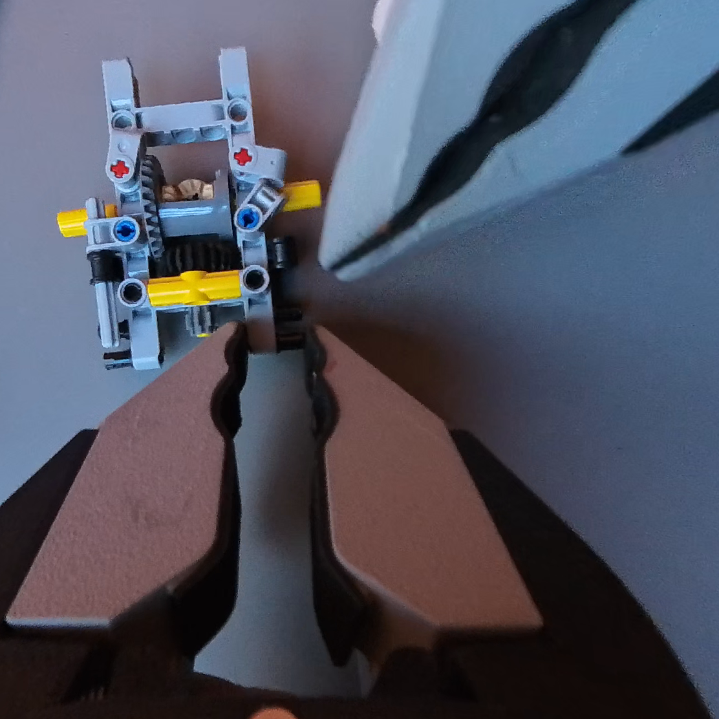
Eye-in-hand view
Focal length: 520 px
Determine the distance from the surface at <76, 333> to the surface at <679, 637>.
Answer:
18.9 cm
how far away is the surface at <508, 183> from the surface at <662, 338>
Answer:
8.0 cm
In terms of distance to the camera, which is greater: the surface at <76, 333> or the surface at <508, 183>?
Answer:
the surface at <76, 333>
